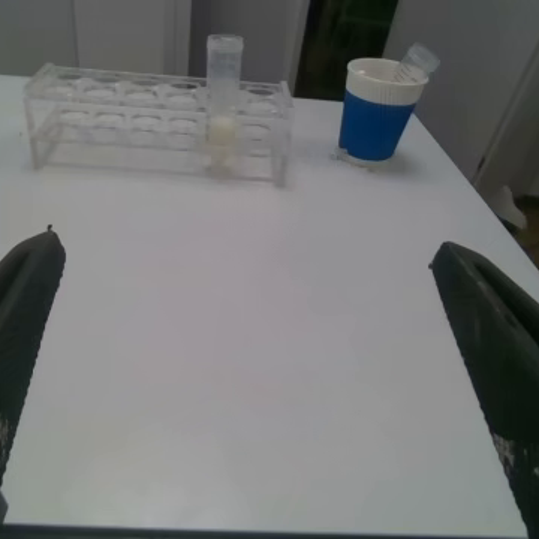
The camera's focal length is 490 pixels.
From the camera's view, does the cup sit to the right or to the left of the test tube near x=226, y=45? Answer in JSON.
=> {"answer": "right"}
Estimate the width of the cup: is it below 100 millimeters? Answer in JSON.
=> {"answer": true}
